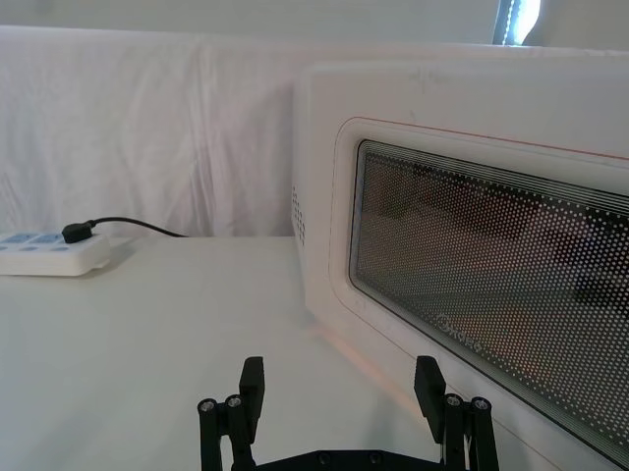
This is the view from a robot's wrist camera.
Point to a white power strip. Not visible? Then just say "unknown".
x=49, y=253
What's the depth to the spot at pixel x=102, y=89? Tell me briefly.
Looks like 59.0 centimetres.
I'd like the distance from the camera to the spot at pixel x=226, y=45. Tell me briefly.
Roughly 58.9 centimetres.
